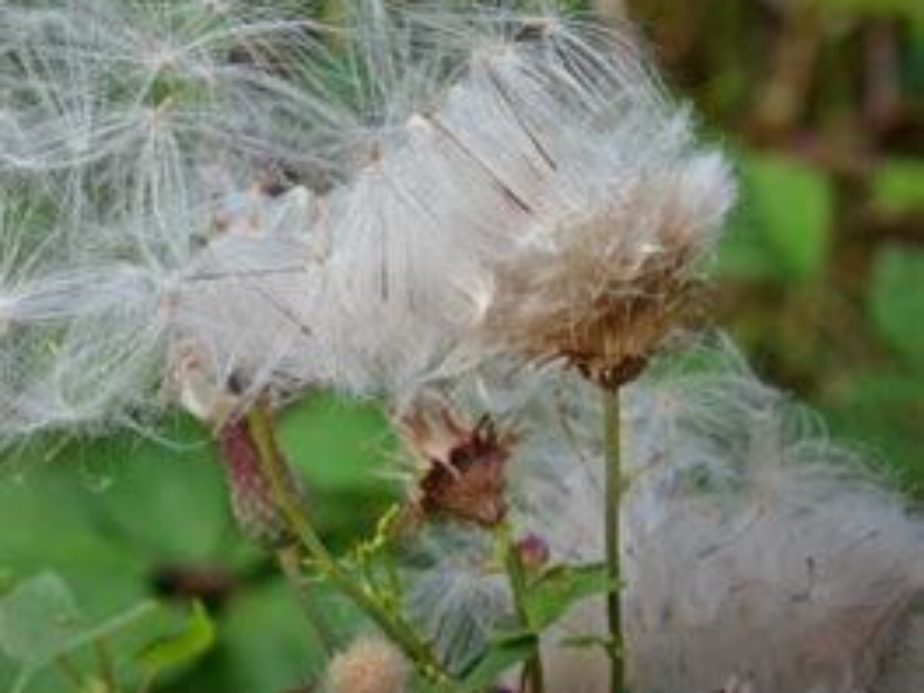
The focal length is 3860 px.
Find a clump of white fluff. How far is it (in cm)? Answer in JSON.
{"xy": [78, 176], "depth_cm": 41.5}
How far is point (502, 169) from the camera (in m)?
0.39
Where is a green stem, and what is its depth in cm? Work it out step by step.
Position in the image: (327, 558)
Opposite edges: (246, 418), (435, 680)
Size in the image = sqrt((435 - 246)^2 + (680 - 418)^2) = 323 px
Real size: about 3.3 cm
Depth = focal length * real size / size in the image = 3860 * 3.3 / 323 = 39.4 cm
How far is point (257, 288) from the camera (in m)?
0.39
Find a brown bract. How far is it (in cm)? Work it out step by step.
Position in the image: (603, 285)
Opposite edges: (498, 341), (712, 222)
Size in the image = sqrt((712 - 498)^2 + (341 - 222)^2) = 245 px
Real size: about 2.4 cm
Depth = focal length * real size / size in the image = 3860 * 2.4 / 245 = 37.8 cm
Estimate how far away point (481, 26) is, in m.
0.42
